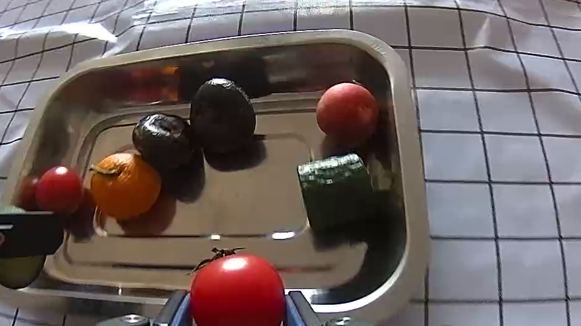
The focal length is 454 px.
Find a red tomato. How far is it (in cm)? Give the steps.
Position in the image: (236, 299)
Endpoints: (189, 299), (286, 299)
Size in pixels = 286 - 189 = 97 px
Physical size ≈ 2.8 cm
Depth = focal length * physical size / size in pixels = 454 * 2.8 / 97 = 13.1 cm
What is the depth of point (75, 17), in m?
0.410
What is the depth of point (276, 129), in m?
0.281
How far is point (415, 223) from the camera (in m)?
0.199
